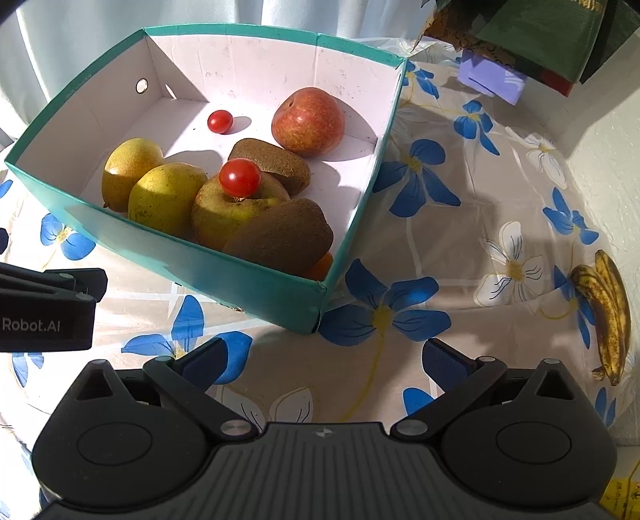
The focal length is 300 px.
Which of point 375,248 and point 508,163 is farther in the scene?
point 508,163

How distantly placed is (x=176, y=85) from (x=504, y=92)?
0.377 metres

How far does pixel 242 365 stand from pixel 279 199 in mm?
117

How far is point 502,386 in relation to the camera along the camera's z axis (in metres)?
0.072

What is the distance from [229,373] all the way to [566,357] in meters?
0.316

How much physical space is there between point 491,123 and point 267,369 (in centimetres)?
41.6

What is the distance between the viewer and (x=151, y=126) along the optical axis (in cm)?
27.4

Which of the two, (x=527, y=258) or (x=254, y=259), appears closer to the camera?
(x=254, y=259)

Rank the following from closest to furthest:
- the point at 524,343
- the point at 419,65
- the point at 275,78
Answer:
the point at 524,343
the point at 275,78
the point at 419,65

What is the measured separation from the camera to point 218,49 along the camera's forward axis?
222 millimetres

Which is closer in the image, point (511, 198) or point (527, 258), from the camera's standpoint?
point (527, 258)

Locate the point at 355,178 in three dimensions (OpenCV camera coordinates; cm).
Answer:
(2.9, -8.4, 26.7)

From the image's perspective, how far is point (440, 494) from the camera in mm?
36

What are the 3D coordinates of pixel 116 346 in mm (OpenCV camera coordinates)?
(-164, 61, 189)

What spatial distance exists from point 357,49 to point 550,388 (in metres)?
0.256

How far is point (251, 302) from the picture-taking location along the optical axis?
0.167 m

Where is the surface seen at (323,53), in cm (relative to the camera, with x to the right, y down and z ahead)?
(-0.1, -18.6, 20.7)

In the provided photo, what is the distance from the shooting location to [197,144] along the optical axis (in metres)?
0.267

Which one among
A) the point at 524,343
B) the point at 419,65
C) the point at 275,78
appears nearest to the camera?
the point at 524,343

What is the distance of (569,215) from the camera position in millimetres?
286

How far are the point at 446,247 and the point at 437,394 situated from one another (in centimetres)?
12.5

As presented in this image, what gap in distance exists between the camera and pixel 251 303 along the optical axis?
0.170 m

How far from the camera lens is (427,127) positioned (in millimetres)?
302
